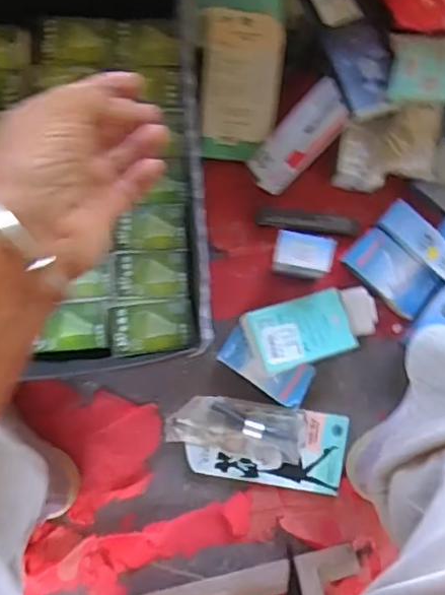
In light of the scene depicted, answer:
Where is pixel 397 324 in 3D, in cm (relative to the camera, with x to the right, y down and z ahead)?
(20.8, 3.2, 69.0)

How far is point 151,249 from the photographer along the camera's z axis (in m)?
0.66

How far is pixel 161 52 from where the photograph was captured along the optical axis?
26.93 inches

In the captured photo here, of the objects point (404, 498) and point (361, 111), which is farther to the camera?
point (361, 111)

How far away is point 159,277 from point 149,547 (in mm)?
311

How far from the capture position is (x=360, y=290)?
0.68 meters

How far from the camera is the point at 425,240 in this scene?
0.65 metres

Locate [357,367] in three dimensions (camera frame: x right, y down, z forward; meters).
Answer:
(0.162, 0.084, 0.701)

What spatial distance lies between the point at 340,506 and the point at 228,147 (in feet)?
1.43

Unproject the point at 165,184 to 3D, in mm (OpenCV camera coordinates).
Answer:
(-63, -125, 657)

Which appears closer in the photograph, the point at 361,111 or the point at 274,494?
the point at 361,111

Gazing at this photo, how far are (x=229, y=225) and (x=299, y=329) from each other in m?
0.16

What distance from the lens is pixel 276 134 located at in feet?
2.21

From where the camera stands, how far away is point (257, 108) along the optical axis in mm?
683

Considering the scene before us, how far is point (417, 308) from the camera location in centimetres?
67.5

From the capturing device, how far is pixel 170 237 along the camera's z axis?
0.66m

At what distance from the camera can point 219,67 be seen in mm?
676

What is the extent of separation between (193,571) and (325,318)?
1.104 ft

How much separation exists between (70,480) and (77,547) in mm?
89

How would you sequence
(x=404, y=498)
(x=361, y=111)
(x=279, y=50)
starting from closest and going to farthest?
(x=404, y=498)
(x=361, y=111)
(x=279, y=50)

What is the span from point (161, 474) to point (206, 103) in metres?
0.43

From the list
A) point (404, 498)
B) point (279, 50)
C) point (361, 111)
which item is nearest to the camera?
point (404, 498)

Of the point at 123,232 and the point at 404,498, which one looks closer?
the point at 404,498
